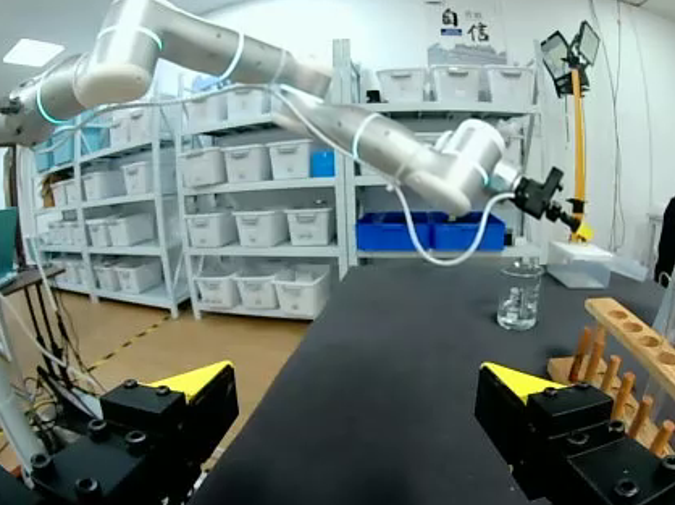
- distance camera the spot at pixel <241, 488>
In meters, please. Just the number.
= 0.201
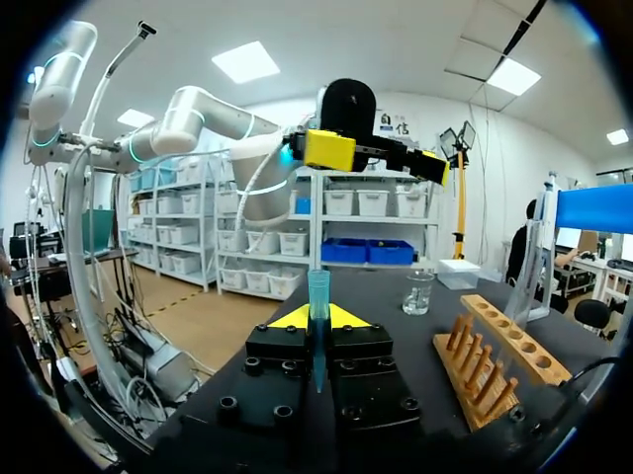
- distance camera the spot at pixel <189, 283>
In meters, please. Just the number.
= 2.364
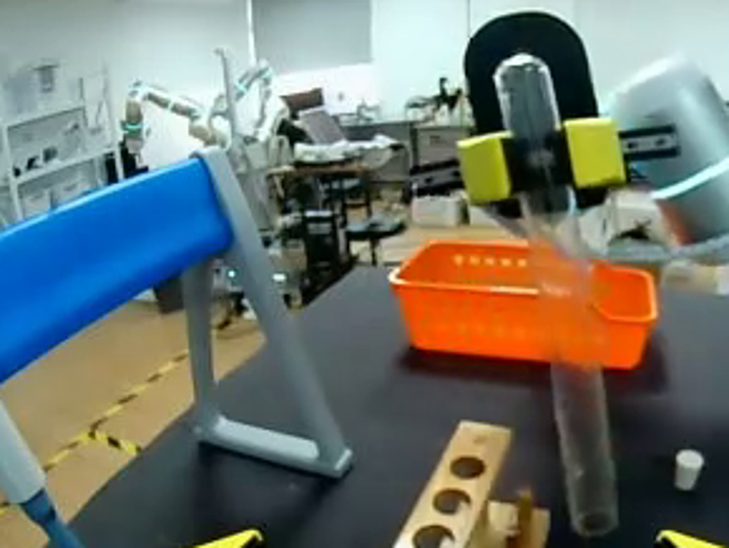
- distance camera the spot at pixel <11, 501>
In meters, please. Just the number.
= 0.189
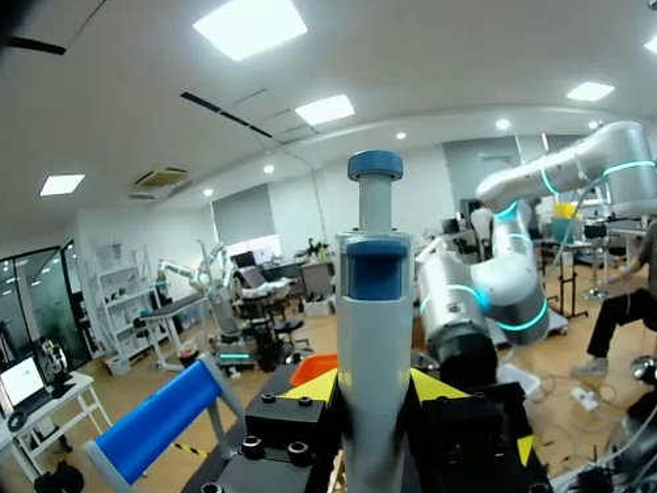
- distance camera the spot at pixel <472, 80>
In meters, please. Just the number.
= 2.472
